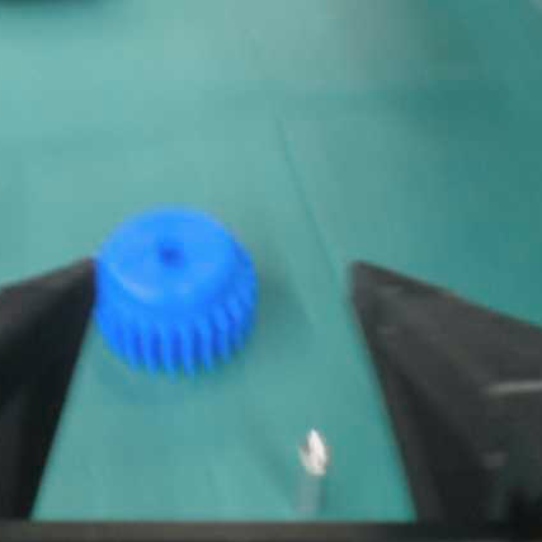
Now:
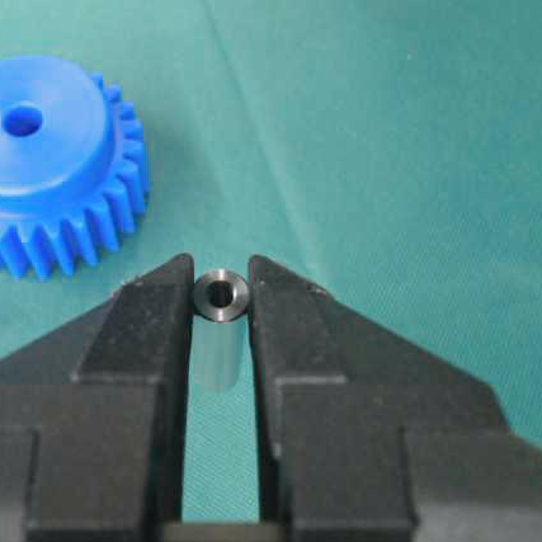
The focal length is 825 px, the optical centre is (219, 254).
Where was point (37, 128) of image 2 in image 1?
[179, 253]
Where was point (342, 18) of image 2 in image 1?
[408, 202]
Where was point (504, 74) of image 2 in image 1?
[538, 249]
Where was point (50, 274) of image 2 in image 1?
[173, 371]
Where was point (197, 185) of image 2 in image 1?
[291, 315]
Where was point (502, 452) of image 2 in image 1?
on the gripper
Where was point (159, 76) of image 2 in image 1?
[263, 235]
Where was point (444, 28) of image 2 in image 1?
[490, 214]
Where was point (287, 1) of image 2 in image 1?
[365, 188]
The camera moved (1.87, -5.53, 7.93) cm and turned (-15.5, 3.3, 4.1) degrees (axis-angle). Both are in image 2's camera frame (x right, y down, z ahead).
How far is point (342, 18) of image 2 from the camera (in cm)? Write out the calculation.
In image 1: (408, 202)
Lens distortion: small
Corrected for the turn = (408, 202) rotated by (15.5, -3.3, -4.1) degrees = (355, -42)
Shift in y = -42 - 18 = -60 px
Pixels from centre = -42 - 254 = -296 px
Depth = (focal length · move down - pixels from centre · move ahead) / shift = (825 · (-5.53) - (-296) · 7.93) / (-60) = (-4562.25 - (-2347.28)) / (-60) = -2214.97 / (-60) = 36.9 cm
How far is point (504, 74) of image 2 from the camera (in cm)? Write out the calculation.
In image 1: (538, 249)
Lens distortion: small
Corrected for the turn = (538, 249) rotated by (15.5, -3.3, -4.1) degrees = (487, 0)
Shift in y = 0 - 74 = -74 px
Pixels from centre = 0 - 254 = -254 px
Depth = (focal length · move down - pixels from centre · move ahead) / shift = (825 · (-5.53) - (-254) · 7.93) / (-74) = (-4562.25 - (-2014.22)) / (-74) = -2548.03 / (-74) = 34.4 cm
